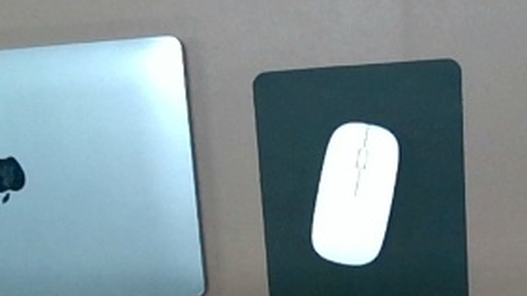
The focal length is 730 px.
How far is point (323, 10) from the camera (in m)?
0.563
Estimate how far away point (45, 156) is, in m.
0.585
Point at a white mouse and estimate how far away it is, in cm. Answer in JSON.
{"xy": [357, 184], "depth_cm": 58.2}
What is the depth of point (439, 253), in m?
0.588
